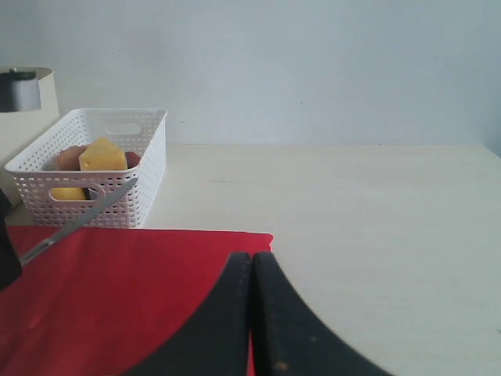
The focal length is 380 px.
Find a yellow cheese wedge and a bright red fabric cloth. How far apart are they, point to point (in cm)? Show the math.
Yellow cheese wedge: pixel (103, 156), depth ≈ 46.6 cm
Bright red fabric cloth: pixel (98, 301), depth ≈ 36.2 cm
Gap across the image ≈ 14.4 cm
Depth gap = 46.6 - 36.2 = 10.4 cm
Straight-line distance = √(gap across the image² + depth gap²) = √(14.4² + 10.4²) = 17.8 cm
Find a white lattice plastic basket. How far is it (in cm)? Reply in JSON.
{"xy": [136, 129], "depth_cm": 62.1}
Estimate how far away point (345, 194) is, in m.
0.552
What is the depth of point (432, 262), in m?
0.428
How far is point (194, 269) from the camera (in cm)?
39.2
